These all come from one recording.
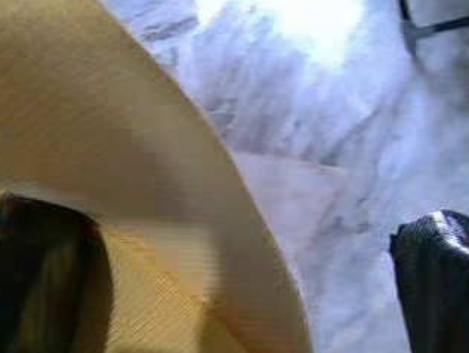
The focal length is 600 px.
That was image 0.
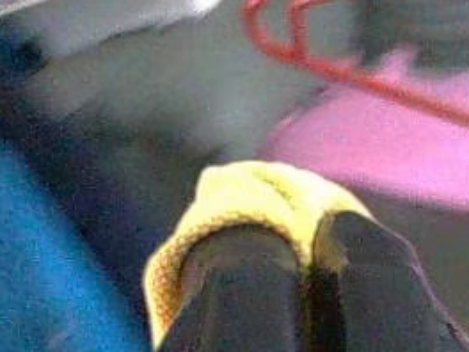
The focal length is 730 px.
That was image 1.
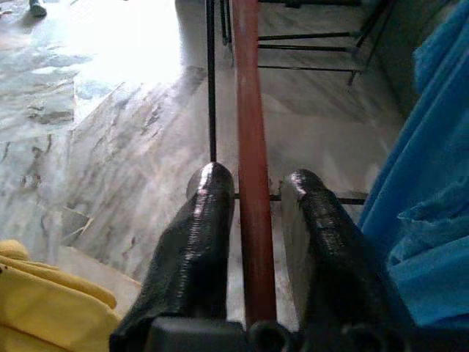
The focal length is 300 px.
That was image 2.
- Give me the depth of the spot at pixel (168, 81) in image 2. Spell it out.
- forty-seven inches
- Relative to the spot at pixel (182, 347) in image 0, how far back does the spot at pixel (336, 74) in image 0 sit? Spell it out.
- forty-three inches
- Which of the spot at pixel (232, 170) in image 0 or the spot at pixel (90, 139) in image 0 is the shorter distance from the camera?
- the spot at pixel (90, 139) in image 0
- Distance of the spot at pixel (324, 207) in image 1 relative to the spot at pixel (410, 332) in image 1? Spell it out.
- one inch
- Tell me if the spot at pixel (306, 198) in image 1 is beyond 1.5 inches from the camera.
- yep
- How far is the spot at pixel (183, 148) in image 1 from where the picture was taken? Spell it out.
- thirty-five inches
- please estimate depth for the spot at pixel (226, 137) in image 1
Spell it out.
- thirty-five inches
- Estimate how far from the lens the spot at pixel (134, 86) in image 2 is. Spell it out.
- forty-six inches
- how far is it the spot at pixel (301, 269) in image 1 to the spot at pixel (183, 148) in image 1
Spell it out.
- thirty-two inches
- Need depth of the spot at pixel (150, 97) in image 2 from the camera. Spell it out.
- forty-five inches
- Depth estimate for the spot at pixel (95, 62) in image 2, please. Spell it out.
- fifty inches
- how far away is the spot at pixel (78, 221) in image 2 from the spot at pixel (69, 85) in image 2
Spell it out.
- twenty-five inches
